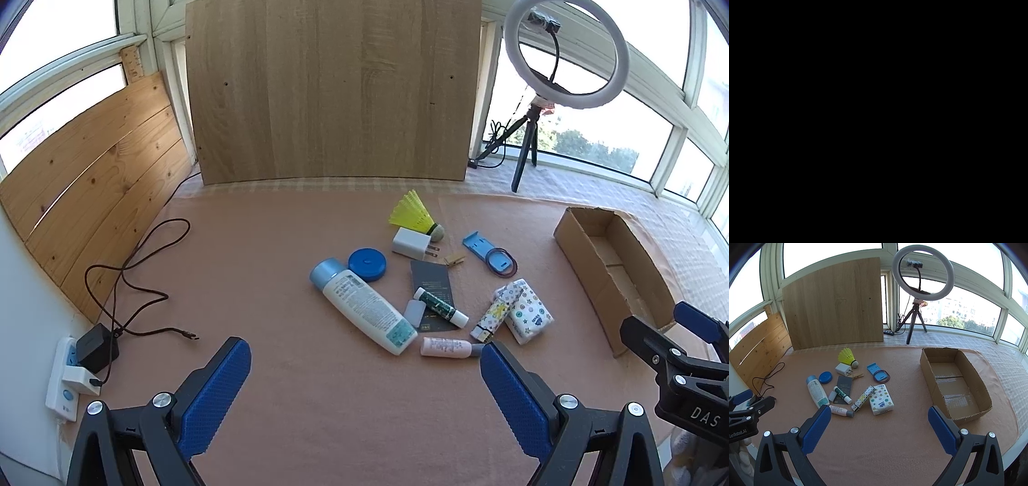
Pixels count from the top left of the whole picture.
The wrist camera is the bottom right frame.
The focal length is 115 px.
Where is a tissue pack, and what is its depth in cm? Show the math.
Location: (881, 399)
Edges: (869, 402), (890, 395)
Size in the image = √((890 − 869)² + (402 − 395)²) = 22 px
Actual size ≈ 5.5 cm
Distance from the camera = focal length × actual size / size in the image = 115 × 5.5 / 22 = 28.8 cm
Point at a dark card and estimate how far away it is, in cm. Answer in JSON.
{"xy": [844, 387], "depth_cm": 34.2}
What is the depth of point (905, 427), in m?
0.252
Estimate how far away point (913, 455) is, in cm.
20.1
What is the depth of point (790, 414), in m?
0.275
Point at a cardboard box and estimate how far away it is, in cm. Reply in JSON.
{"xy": [927, 377], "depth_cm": 33.1}
